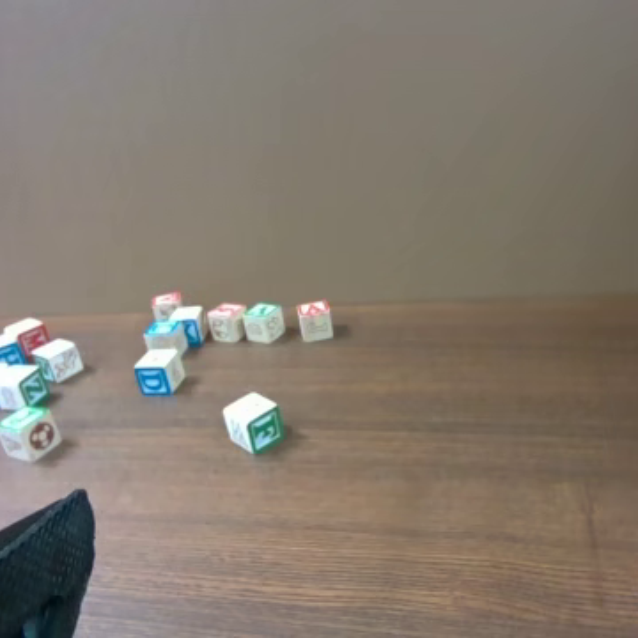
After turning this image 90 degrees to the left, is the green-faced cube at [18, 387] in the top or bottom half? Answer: bottom
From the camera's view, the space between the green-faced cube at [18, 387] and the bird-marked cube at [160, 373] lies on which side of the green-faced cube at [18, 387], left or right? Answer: right
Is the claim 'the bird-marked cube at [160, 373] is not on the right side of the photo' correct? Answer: yes
